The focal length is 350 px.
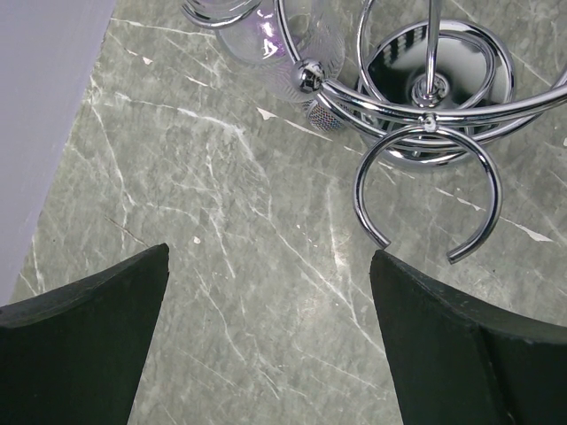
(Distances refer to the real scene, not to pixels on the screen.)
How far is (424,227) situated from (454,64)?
0.528ft

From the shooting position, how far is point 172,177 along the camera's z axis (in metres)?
0.45

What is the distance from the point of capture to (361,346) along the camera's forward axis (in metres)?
0.37

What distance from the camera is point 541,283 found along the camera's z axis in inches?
12.36

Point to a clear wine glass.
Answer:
(279,40)

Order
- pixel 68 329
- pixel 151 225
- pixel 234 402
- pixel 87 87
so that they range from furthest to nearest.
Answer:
pixel 87 87 → pixel 151 225 → pixel 234 402 → pixel 68 329

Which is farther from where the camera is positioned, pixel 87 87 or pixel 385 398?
pixel 87 87

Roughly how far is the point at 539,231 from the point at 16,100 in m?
0.61

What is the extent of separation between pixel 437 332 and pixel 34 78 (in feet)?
1.80

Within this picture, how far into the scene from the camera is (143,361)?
0.410 ft

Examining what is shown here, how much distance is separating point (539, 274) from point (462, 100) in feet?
0.58

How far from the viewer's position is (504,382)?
0.06 meters

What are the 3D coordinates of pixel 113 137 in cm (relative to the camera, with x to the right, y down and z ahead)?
(-23.7, -10.8, 48.4)

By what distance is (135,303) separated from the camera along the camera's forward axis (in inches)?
4.58

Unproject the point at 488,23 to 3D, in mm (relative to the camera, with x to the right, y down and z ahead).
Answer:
(197, -183, 328)

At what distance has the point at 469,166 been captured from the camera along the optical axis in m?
0.33

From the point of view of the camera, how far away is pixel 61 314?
0.255ft

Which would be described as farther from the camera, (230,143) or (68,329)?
(230,143)
